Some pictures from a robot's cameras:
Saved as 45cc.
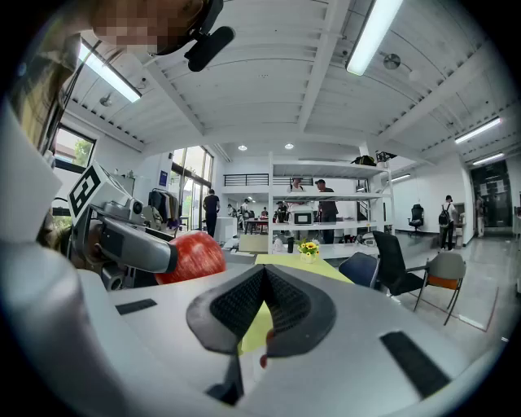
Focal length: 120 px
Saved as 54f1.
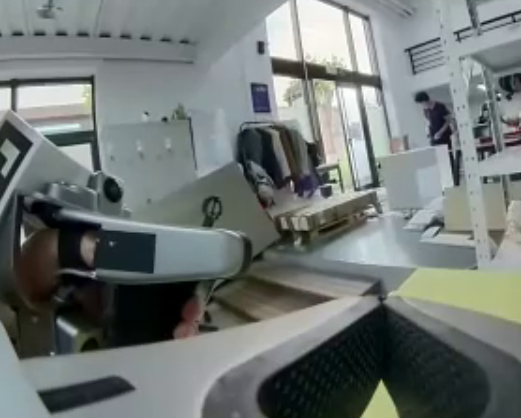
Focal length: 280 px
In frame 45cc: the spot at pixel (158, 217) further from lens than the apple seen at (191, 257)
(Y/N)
Y.

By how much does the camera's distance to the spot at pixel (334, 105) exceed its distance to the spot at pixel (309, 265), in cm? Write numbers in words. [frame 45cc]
Sixty centimetres.

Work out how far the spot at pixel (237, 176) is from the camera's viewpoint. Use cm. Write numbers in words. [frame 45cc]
Six hundred seventy centimetres.

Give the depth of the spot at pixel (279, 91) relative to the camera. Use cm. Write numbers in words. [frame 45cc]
One hundred forty centimetres.

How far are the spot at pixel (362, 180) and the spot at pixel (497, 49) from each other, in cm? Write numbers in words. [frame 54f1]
Five hundred thirty-two centimetres.

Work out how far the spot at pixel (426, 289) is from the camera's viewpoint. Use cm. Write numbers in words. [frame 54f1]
Sixty-four centimetres.

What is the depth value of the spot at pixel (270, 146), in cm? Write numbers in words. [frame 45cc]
Five hundred eighty-six centimetres.

